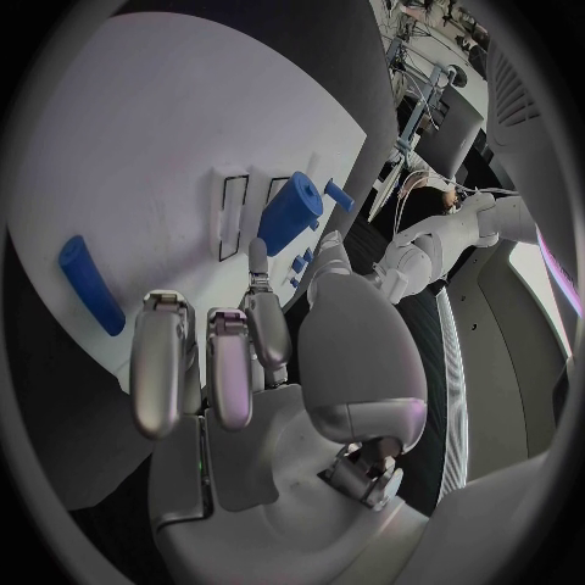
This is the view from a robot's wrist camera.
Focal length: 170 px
I'm wondering how far point x=211, y=265 is from point x=191, y=210. Answer in centimetres.

They're about 5 centimetres apart.

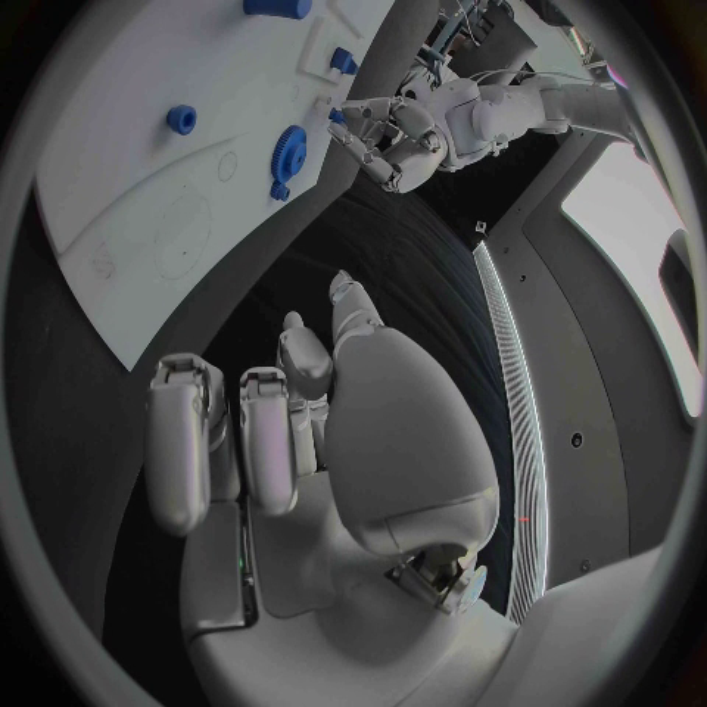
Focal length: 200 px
I'm wondering how far the gear at x=287, y=148 is from point x=177, y=271. Answer in centimetres.

They're about 15 centimetres apart.

